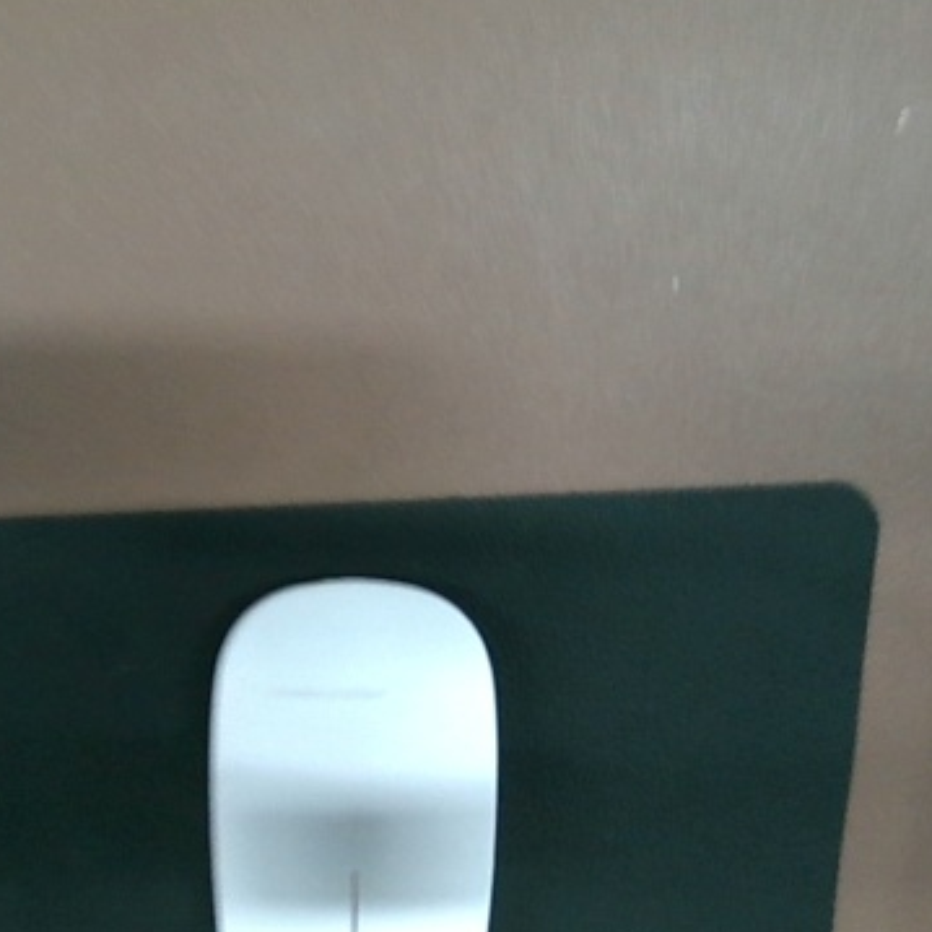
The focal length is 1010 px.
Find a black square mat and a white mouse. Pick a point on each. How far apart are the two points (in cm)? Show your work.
Black square mat: at (678, 728), depth ~ 22.1 cm
White mouse: at (351, 811), depth ~ 21.2 cm
Difference in the image plane ~ 7.4 cm
Depth difference = 22.1 - 21.2 = 0.9 cm
Distance = sqrt(difference in the image plane**2 + depth difference**2) = sqrt(7.4**2 + 0.9**2) = 7.5 cm
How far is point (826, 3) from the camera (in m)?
0.179
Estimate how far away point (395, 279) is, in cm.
19.3
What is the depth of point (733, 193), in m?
0.188
